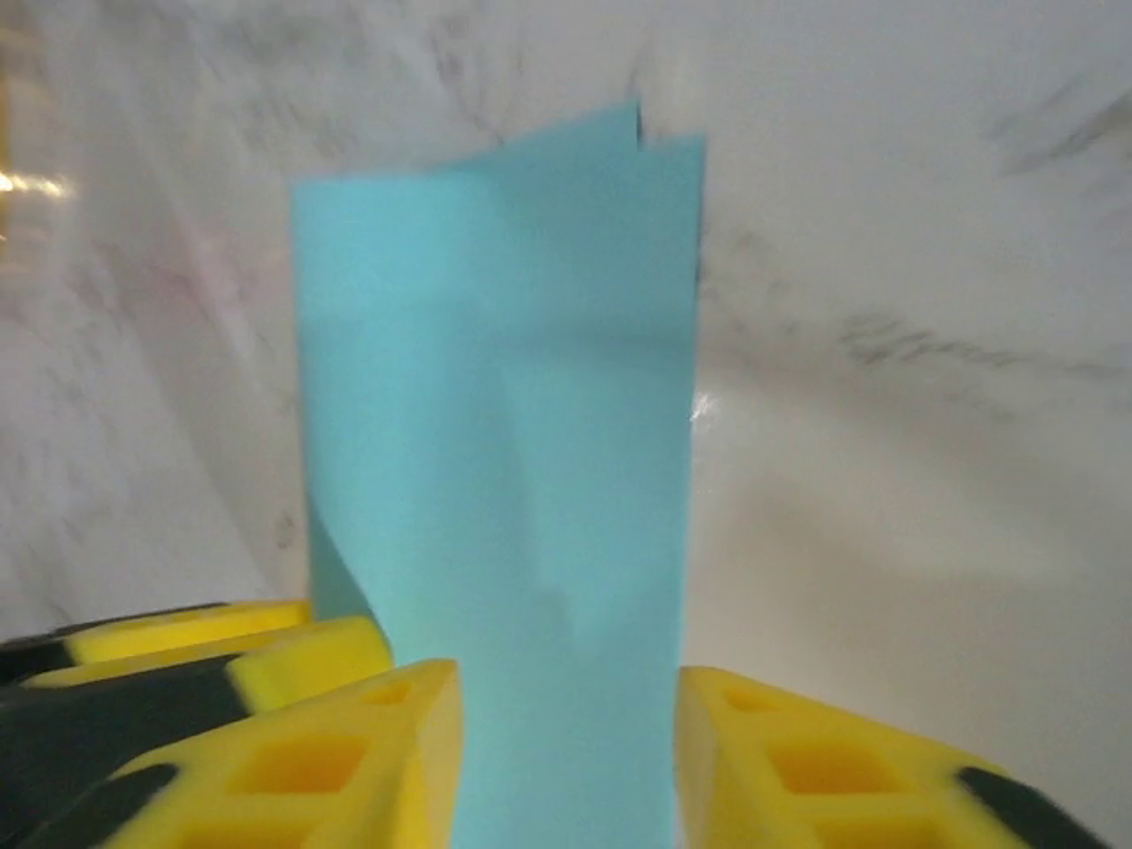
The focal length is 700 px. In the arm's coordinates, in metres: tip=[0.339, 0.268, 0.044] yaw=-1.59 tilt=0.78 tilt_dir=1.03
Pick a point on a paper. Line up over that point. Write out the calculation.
Paper: pixel (497, 427)
Going straight down, the gripper lands at: (691, 635)
Offset right in the picture ~ -0.045 m
Offset up in the picture ~ 0.033 m
Picture right, in the arm's axes = (cos(yaw), sin(yaw)) = (cos(-1.59), sin(-1.59)) = (-0.019, -1.000)
Picture up, in the arm's axes = (-sin(yaw), cos(yaw)) = (1.000, -0.019)
Move = offset right * picture right + offset up * picture up = -0.045 * (-0.019, -1.000) + 0.033 * (1.000, -0.019) = (0.034, 0.044) m
New position = tip + move = (0.339, 0.268) + (0.034, 0.044) = (0.373, 0.312) m
Length of the move = sqrt(0.034**2 + 0.044**2) = 0.056 m
Already lined up (within 0.02 m)? 0.056 >= 0.02, so no
